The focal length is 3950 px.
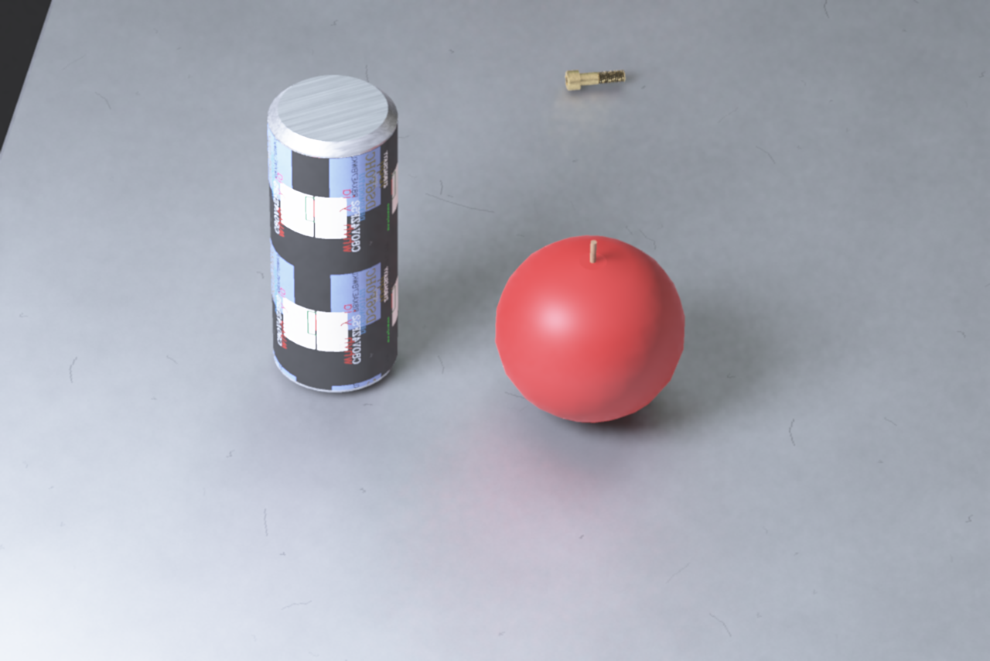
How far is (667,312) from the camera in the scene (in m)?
1.630

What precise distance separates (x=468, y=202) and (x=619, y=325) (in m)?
0.180

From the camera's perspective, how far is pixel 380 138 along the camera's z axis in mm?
1594

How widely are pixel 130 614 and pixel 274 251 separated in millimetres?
170

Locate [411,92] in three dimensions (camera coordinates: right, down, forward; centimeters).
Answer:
(-3.9, -11.0, 183.6)

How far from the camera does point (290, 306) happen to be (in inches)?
64.84

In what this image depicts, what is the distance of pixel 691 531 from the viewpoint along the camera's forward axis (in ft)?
5.291

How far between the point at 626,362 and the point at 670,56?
0.928 ft

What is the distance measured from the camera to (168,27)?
187.1 cm

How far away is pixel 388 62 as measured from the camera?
1853mm

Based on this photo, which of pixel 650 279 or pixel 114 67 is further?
pixel 114 67

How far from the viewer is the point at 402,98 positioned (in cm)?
183.2

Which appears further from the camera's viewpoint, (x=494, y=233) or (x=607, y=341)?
(x=494, y=233)

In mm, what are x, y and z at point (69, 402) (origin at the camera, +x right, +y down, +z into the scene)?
(-179, 30, 1667)

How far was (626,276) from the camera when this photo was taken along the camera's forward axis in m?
1.624

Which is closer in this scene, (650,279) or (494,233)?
(650,279)

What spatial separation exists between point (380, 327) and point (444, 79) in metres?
0.222
